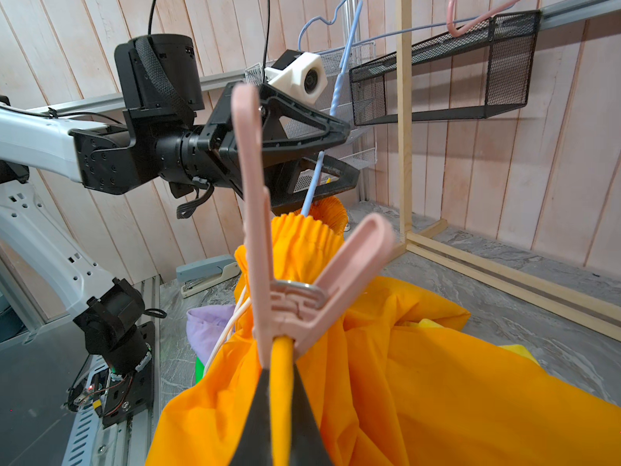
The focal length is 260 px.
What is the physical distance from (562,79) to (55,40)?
37.69 inches

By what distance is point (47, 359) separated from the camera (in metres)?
0.49

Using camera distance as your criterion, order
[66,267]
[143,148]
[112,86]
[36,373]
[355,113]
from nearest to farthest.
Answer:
[143,148] < [66,267] < [36,373] < [112,86] < [355,113]

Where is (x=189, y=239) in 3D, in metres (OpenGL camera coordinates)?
(-0.361, -0.017, -0.737)

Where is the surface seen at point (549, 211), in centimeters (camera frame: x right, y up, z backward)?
(45.2, 3.8, -55.4)

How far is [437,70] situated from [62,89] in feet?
2.78

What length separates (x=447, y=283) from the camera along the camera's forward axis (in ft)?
1.70

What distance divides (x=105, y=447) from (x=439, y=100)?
34.93 inches

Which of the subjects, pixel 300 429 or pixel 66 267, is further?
pixel 66 267

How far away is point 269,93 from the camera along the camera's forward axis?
198 millimetres

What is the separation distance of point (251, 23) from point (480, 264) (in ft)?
2.42

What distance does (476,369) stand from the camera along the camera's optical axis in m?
0.21

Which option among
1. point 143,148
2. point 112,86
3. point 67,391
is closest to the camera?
point 143,148

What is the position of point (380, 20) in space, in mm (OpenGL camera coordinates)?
(182, 528, -713)

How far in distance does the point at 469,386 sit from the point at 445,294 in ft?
1.04

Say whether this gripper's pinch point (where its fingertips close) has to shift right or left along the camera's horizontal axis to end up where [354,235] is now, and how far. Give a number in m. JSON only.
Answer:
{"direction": "right", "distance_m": 0.024}

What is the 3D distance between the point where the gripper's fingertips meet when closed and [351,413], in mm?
70

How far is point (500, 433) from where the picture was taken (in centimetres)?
17.9

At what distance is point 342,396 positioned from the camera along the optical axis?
0.14 meters

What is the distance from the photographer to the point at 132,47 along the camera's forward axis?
198 millimetres

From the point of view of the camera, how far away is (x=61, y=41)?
19.07 inches

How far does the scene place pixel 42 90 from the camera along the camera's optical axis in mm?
488

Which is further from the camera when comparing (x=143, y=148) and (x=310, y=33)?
(x=310, y=33)

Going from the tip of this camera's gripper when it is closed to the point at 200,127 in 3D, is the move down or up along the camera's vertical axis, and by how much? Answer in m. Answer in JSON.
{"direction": "up", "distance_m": 0.142}

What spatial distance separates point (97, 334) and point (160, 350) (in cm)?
13.2

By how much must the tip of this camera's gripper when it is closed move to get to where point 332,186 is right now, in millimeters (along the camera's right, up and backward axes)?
(28, 87, -131)
